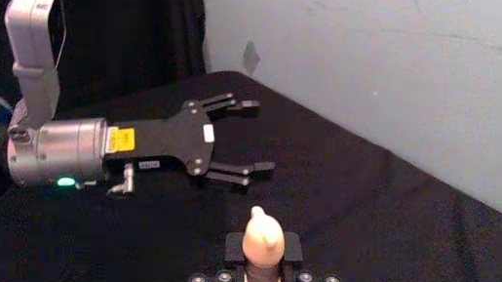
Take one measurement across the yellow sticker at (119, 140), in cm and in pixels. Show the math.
Real size ≈ 2.3 cm
Edge pixels: (108, 140), (135, 140)
Size in pixels = 135 - 108 = 27 px
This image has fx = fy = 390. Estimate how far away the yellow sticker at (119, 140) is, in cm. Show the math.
Depth = focal length * real size / size in pixels = 390 * 2.3 / 27 = 33.2 cm
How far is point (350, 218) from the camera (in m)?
0.429
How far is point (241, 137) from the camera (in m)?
0.610
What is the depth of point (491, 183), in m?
0.430
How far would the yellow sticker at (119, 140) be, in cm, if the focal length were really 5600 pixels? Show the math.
Depth = focal length * real size / size in pixels = 5600 * 2.3 / 27 = 477.0 cm
